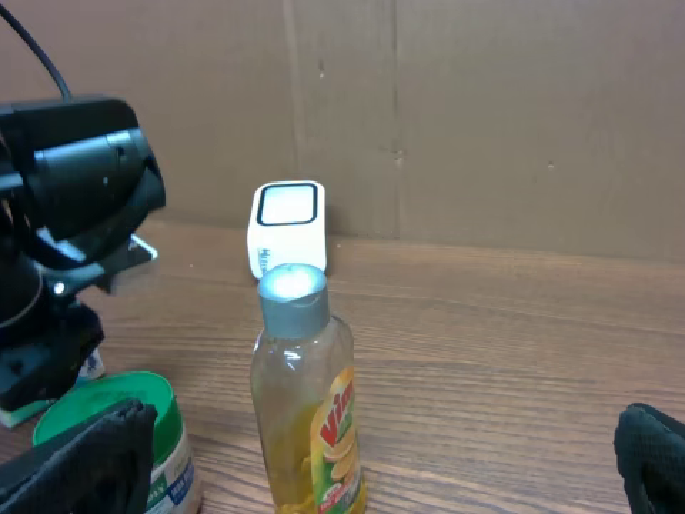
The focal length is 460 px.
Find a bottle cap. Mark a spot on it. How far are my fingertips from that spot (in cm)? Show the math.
Where the fingertips would meet: at (394, 424), depth ≈ 9.5 cm
Bottle cap: at (293, 283), depth ≈ 20.6 cm
Ahead = object depth − fingertip depth = 20.6 − 9.5 = 11.1 cm
Right of the fingertips ≈ -4.5 cm
Down from the fingertips ≈ -2.2 cm
Total distance = √(ahead² + right² + down²) = √(11.1² + (-4.5)² + (-2.2)²) = 12.2 cm
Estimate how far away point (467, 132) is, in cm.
57.2
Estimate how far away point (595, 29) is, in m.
0.488
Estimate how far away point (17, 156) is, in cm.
21.8
